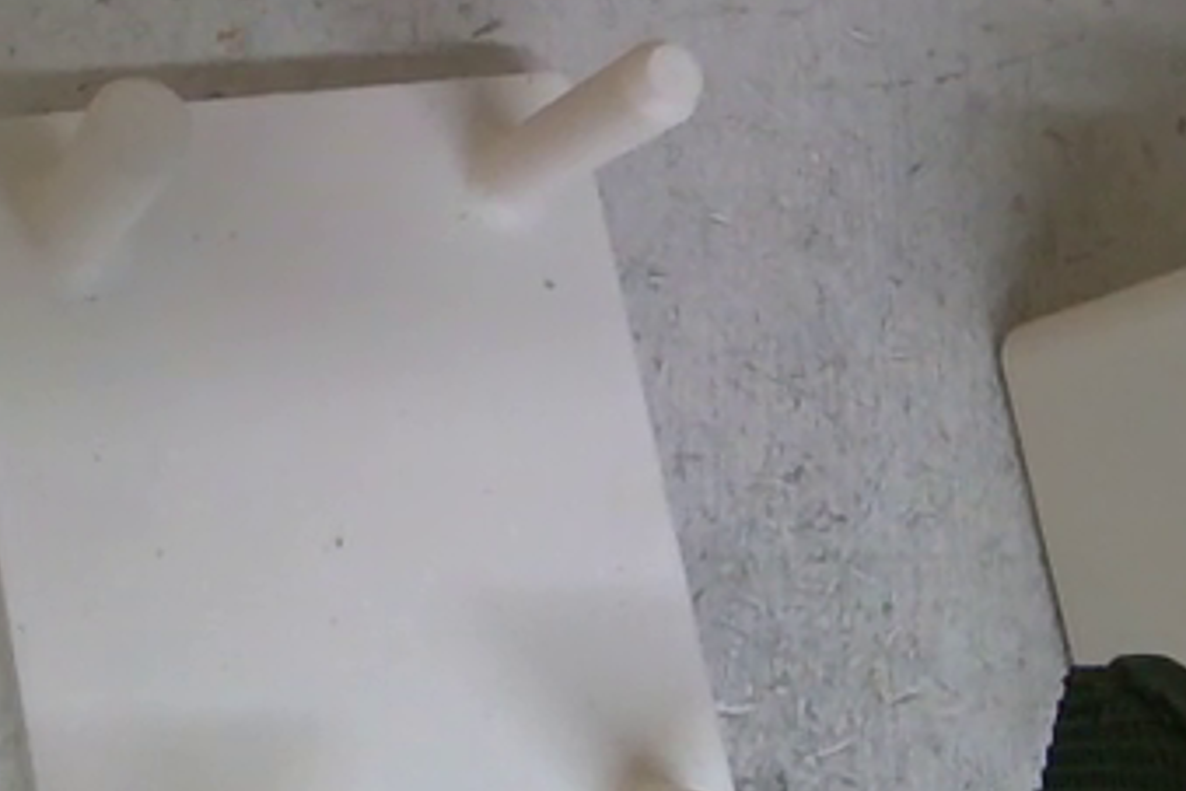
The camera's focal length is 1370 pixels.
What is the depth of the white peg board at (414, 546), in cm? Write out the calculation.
Real size ≈ 11.8 cm
Endpoints: (9, 618), (668, 502)
Size in the image = √((668 − 9)² + (618 − 502)²) = 669 px
Distance from the camera = focal length × real size / size in the image = 1370 × 11.8 / 669 = 24.2 cm
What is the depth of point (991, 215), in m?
0.34
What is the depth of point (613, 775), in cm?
24.4
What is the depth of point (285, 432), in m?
0.23
